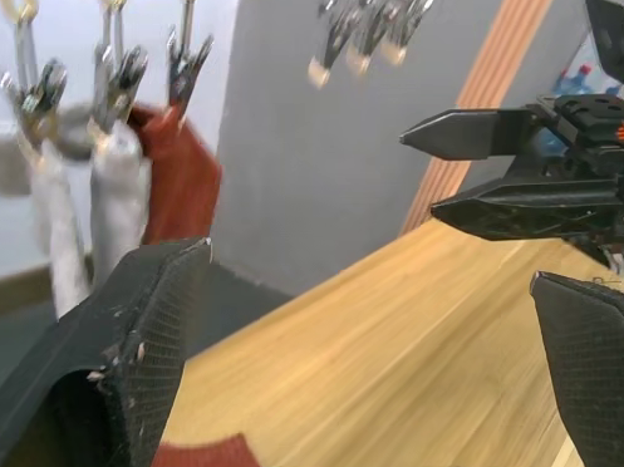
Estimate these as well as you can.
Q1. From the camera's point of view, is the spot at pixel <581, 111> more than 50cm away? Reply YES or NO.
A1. NO

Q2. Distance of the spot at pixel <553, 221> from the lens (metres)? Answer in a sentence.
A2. From the viewpoint of this photo, the spot at pixel <553, 221> is 0.19m away.

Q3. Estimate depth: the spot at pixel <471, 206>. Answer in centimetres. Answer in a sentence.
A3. In this image, the depth of the spot at pixel <471, 206> is roughly 19cm.

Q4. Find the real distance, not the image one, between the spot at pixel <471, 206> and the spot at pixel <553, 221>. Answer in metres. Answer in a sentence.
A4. The Euclidean distance from the spot at pixel <471, 206> to the spot at pixel <553, 221> measures 0.03m.

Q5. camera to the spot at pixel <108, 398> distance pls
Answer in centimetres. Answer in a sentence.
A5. Measured from the camera, the spot at pixel <108, 398> is 6cm away.

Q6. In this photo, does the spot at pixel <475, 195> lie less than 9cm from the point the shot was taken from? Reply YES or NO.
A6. NO

